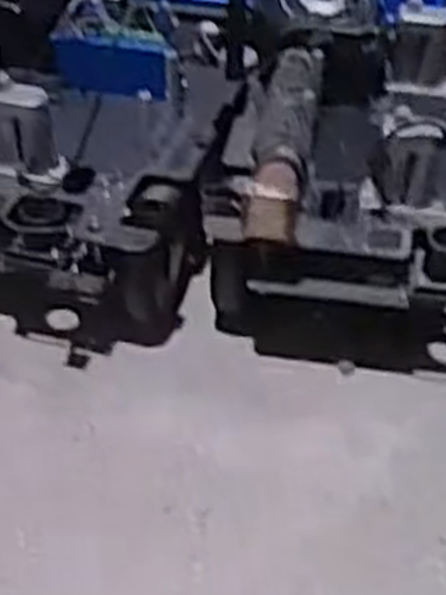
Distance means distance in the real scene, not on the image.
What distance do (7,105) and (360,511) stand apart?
60.7 cm

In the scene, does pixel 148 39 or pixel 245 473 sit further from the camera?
pixel 148 39

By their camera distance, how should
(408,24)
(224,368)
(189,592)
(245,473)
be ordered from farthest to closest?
(408,24) > (224,368) > (245,473) > (189,592)

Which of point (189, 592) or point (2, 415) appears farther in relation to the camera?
point (2, 415)

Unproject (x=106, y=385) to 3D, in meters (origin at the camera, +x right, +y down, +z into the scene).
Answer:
(-0.139, 0.106, 1.276)

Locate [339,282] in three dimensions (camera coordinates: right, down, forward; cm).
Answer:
(13.4, -1.7, 123.7)

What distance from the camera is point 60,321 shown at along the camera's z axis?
1346 mm

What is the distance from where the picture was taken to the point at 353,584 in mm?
1061

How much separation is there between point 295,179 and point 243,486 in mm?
344

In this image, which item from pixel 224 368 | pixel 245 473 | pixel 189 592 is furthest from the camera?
pixel 224 368

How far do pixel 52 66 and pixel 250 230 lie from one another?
364mm

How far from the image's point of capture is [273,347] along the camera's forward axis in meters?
1.334

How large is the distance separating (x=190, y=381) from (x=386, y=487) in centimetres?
27.3

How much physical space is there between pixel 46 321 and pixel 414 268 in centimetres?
45.9

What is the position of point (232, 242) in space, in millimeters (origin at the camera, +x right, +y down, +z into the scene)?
(11, -62, 1250)

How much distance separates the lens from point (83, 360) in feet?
4.287

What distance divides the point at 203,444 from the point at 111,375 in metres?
0.164

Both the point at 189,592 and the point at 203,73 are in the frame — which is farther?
the point at 203,73

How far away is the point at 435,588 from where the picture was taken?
41.48 inches

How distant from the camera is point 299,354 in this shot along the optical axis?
1332 mm

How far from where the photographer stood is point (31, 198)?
1274mm

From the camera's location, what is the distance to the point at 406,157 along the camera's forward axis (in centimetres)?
124.3

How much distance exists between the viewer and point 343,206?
127.9 centimetres
